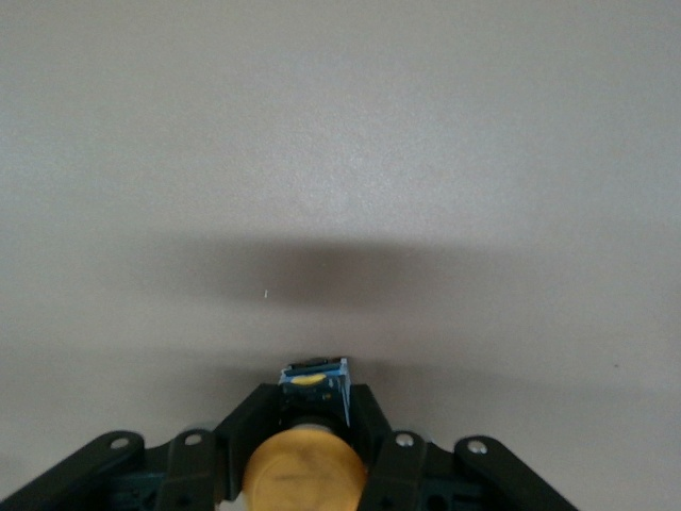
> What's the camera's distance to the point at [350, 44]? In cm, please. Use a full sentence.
The distance between the lens and the point at [350, 44] is 18.4 centimetres.
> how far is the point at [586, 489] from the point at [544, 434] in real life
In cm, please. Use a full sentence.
The segment joining the point at [544, 434] and the point at [586, 489] has a length of 3.5 centimetres.
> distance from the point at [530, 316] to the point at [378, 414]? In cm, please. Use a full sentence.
Going straight from the point at [530, 316] to the point at [378, 414] covers 10.0 centimetres.
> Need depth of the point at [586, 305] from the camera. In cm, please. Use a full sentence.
The estimated depth of the point at [586, 305] from the camera is 19.2 centimetres.
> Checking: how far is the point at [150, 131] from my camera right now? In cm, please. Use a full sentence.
Seen from the camera, the point at [150, 131] lies at a depth of 19.1 centimetres.
